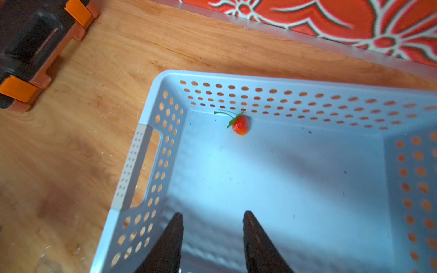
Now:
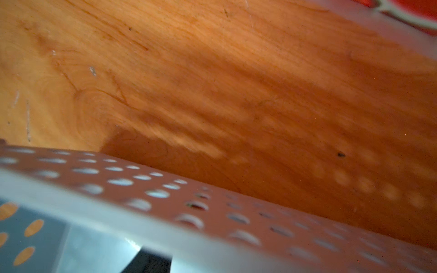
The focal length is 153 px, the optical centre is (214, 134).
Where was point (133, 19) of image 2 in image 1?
[203, 53]
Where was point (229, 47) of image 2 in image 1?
[249, 60]
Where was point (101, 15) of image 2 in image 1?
[187, 53]
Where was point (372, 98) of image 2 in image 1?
[318, 73]
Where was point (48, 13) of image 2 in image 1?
[162, 56]
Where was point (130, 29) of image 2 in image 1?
[201, 57]
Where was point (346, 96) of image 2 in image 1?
[306, 73]
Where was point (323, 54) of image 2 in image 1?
[293, 58]
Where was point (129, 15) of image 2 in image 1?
[200, 52]
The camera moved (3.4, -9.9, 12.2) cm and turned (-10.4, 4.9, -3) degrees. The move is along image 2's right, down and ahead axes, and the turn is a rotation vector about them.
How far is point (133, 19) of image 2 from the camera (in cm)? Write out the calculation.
In image 1: (203, 53)
Lens distortion: small, but non-square pixels can throw off triangulation
Estimated depth ≈ 13.3 cm
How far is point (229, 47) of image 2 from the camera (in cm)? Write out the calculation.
In image 1: (249, 60)
Lens distortion: small, but non-square pixels can throw off triangulation
Estimated depth ≈ 12.2 cm
